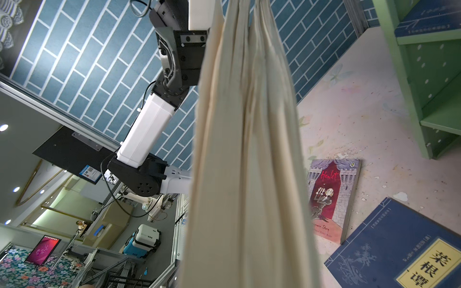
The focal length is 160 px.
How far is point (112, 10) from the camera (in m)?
0.504
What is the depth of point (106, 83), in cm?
58.3
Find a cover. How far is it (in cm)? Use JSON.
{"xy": [332, 176], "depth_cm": 43.6}
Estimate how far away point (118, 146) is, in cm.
67.3
